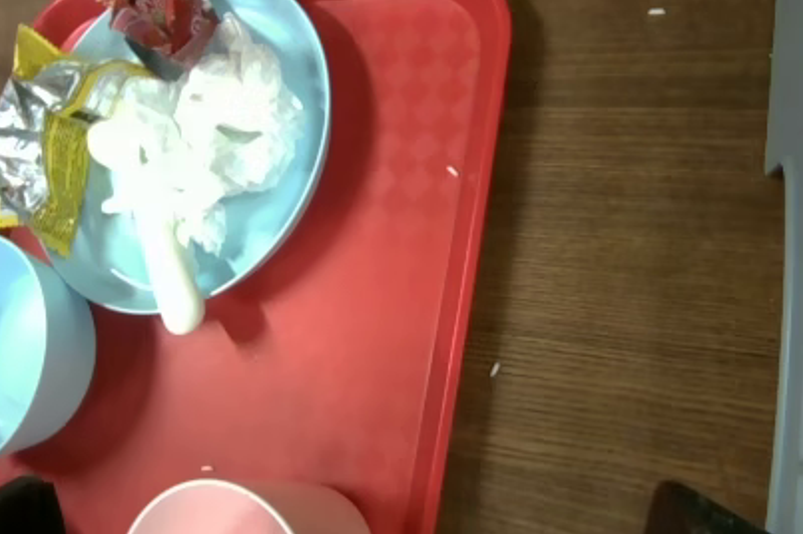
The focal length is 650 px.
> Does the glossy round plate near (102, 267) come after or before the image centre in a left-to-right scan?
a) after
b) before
b
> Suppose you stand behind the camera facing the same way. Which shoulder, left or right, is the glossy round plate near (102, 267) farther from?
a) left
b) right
b
